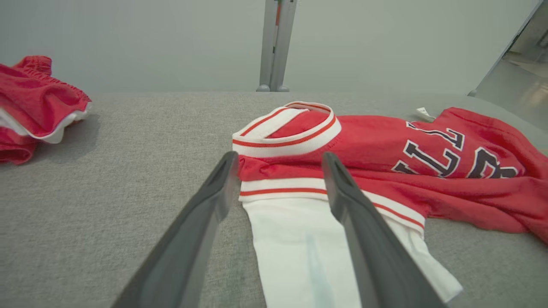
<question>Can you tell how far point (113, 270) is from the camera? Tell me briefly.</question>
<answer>Roughly 0.128 m.</answer>
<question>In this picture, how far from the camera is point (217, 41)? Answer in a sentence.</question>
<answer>The depth is 0.526 m.</answer>
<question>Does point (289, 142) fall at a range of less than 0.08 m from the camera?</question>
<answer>No.</answer>
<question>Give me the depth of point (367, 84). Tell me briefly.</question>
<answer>Roughly 0.745 m from the viewpoint.</answer>
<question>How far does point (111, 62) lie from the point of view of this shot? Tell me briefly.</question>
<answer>Approximately 0.488 m.</answer>
